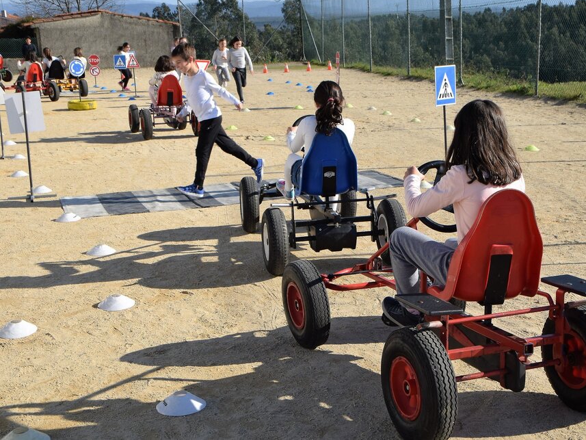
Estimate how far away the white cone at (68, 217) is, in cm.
747.7
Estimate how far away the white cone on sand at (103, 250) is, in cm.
635.5
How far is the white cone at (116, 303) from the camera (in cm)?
506.6
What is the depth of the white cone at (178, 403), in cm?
360.2
